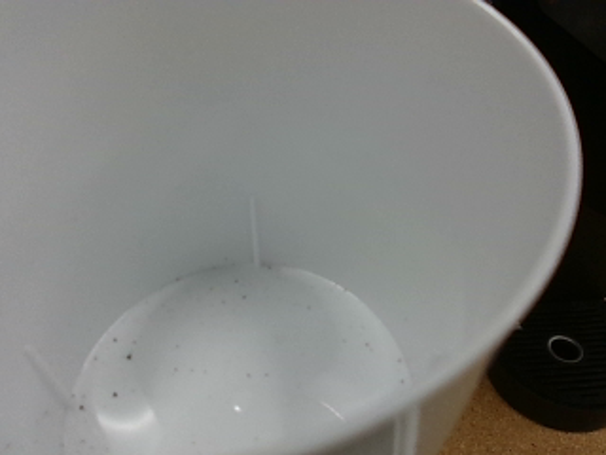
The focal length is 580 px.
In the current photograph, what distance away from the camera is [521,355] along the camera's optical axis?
46.5 centimetres

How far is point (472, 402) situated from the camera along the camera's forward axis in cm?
46.2

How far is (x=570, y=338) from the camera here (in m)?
0.480

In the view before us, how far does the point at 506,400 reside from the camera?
18.19 inches

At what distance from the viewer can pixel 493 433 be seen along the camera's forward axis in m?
0.442

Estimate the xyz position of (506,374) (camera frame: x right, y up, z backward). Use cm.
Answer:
(15.1, -11.4, -45.3)

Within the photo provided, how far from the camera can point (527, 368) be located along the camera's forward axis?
0.455 m

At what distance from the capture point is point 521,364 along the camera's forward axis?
17.99 inches

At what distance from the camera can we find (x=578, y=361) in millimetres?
463
